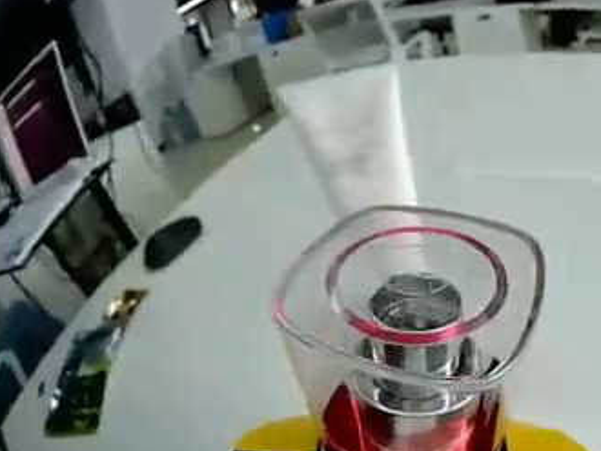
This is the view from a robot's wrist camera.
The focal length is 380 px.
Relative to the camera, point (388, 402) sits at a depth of 6.9 centimetres.
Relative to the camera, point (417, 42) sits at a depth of 180.6 centimetres.
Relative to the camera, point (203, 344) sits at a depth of 35.0 centimetres.
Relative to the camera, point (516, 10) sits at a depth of 161.5 centimetres.
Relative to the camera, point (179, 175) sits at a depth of 323.5 centimetres.
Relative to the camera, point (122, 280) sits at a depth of 52.7 centimetres.
